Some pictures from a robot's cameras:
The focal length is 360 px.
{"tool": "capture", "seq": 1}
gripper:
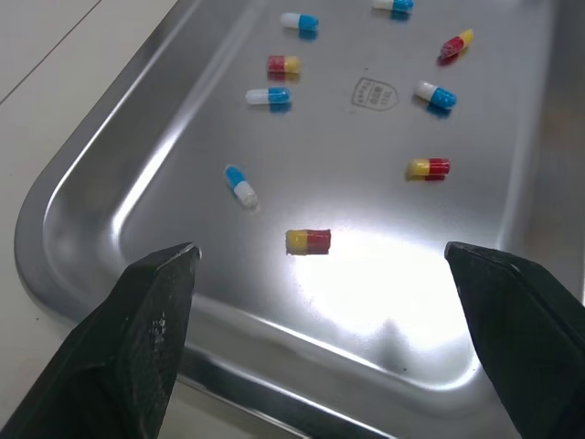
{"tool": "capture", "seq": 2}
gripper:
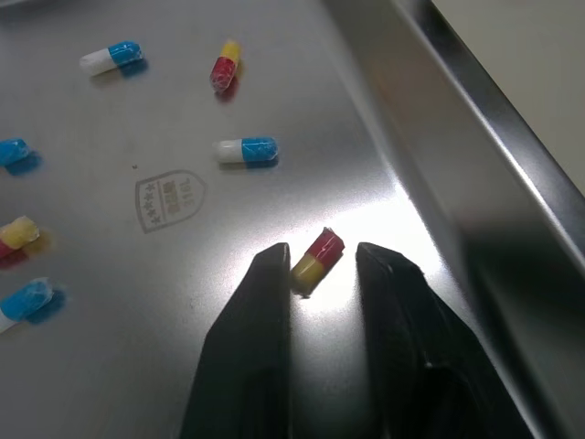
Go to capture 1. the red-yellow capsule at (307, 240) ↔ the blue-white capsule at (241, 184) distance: 38 millimeters
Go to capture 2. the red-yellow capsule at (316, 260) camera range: 101 millimeters
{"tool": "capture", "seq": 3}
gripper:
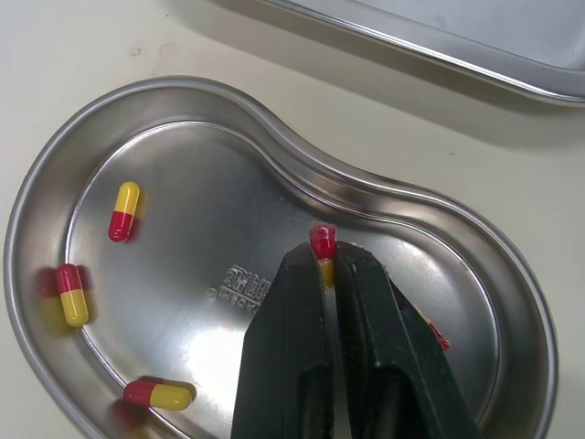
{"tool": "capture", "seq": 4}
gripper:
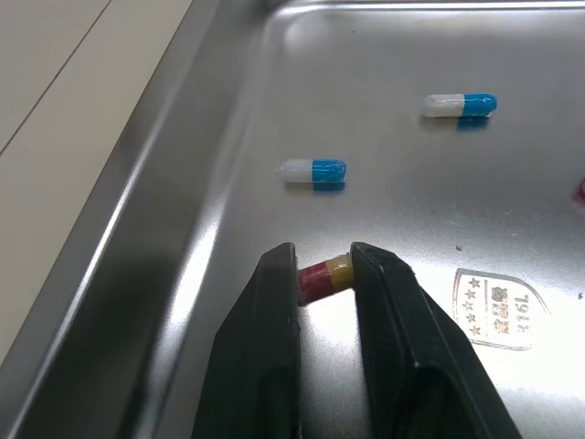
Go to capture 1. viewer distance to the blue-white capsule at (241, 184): 156 millimeters
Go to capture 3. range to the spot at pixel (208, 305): 129 millimeters
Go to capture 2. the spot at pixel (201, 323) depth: 101 millimeters
